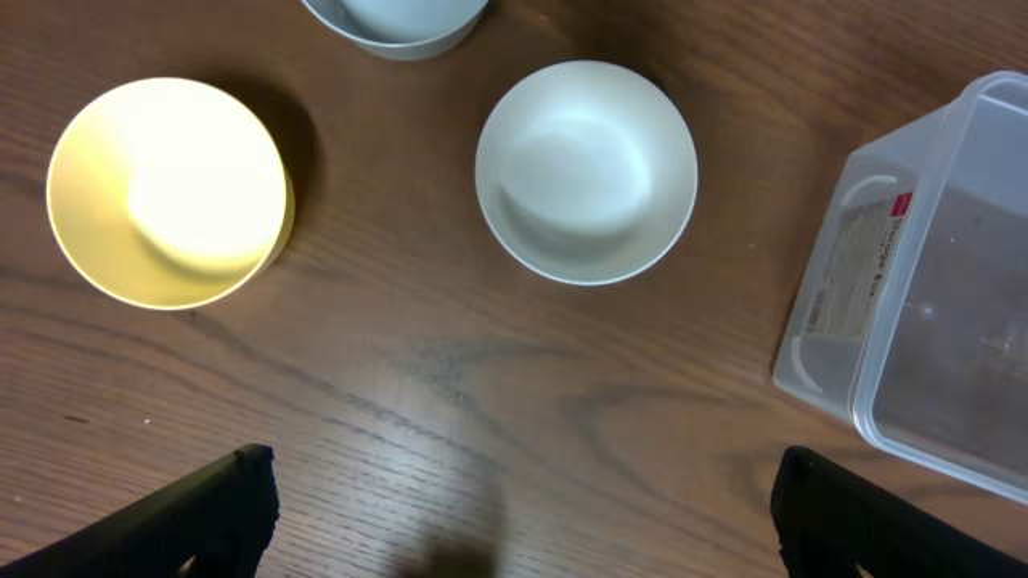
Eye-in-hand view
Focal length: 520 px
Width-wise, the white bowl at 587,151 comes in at 12.1 cm.
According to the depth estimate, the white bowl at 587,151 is 32.1 cm from the camera.
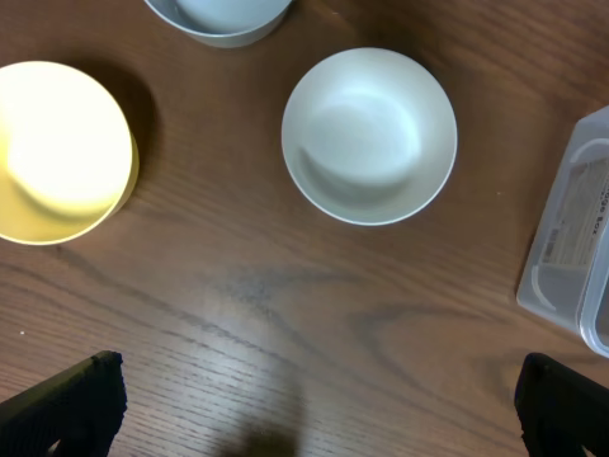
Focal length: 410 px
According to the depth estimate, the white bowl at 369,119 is 32.1 cm from the camera.
